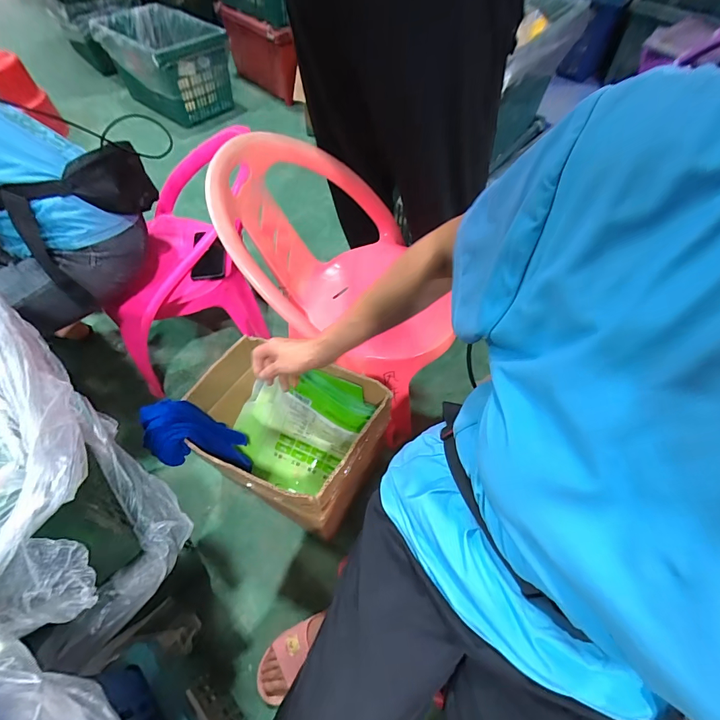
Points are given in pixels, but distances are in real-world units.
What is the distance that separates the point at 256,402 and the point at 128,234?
42.5 cm

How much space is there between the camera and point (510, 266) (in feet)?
0.776

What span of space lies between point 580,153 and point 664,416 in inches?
5.14

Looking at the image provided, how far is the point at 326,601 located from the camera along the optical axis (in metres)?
0.776

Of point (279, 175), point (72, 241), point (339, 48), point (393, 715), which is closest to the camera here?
point (393, 715)

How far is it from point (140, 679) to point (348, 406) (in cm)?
47.9

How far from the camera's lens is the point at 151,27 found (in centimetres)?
171.3

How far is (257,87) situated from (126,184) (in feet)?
4.902

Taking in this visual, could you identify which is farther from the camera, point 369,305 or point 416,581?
point 369,305

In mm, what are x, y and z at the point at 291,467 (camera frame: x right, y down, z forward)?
(-160, 249, 880)

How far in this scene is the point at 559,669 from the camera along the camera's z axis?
0.311m

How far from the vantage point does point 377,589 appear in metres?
0.401

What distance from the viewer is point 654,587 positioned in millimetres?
182

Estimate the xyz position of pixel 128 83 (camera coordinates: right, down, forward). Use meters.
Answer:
(-1.072, -1.280, 1.751)

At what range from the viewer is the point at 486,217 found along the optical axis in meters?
0.312

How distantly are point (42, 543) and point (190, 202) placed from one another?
144.3cm

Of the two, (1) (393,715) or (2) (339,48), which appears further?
(2) (339,48)

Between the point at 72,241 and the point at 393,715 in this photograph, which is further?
the point at 72,241

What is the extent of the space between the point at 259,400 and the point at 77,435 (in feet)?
1.659

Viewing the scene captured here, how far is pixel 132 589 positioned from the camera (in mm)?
517

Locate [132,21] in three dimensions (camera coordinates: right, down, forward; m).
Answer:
(-1.028, -1.534, 1.715)

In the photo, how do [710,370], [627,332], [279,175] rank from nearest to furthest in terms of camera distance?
[710,370], [627,332], [279,175]

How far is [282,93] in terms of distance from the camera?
1.772m
